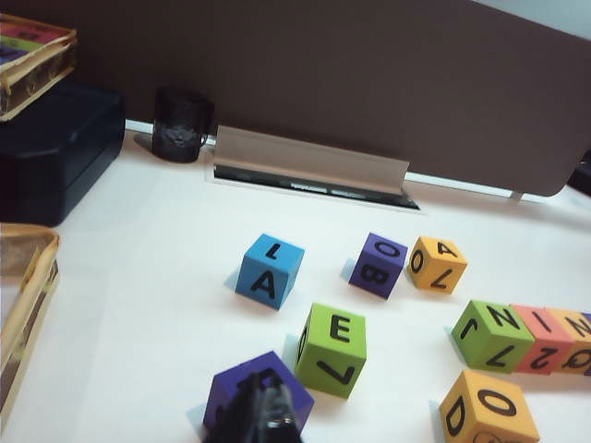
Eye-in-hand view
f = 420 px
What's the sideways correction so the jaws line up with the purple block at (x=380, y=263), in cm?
9.5 cm right
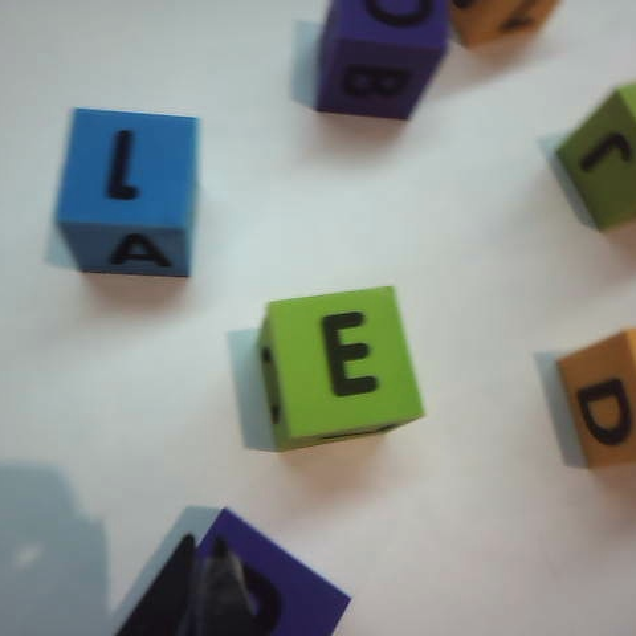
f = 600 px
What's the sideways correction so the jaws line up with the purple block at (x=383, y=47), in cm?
6.2 cm right
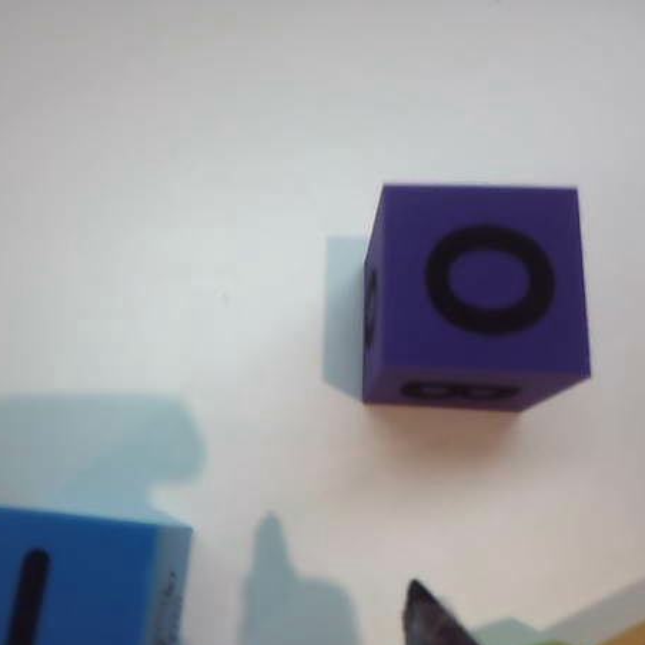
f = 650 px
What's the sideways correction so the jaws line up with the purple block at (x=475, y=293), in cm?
6.6 cm right
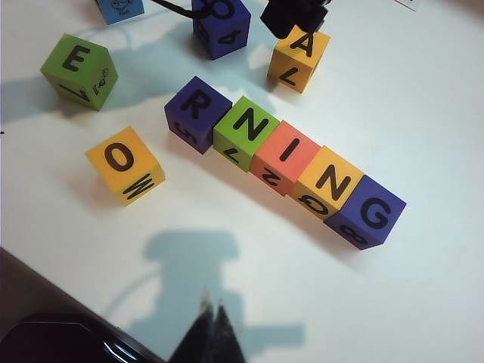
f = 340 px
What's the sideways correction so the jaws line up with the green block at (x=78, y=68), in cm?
16.7 cm left
